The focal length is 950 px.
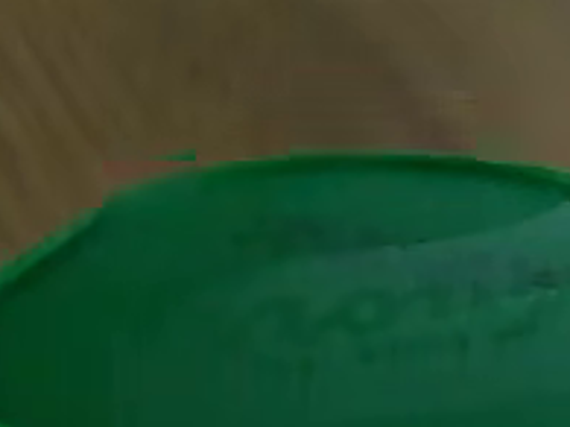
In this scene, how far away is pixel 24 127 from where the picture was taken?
0.680 ft

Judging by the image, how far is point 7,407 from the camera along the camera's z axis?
67mm

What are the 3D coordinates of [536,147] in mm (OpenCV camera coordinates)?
(56, -15, 205)

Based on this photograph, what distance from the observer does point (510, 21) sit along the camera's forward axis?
22.1cm

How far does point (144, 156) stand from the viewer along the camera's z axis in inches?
8.04

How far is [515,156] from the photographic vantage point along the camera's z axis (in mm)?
204

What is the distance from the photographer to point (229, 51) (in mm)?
217

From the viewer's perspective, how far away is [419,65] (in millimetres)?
215

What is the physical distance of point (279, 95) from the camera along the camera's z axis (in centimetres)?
21.1

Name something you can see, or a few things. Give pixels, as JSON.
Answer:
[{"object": "green ribbed cap", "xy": [399, 372]}]
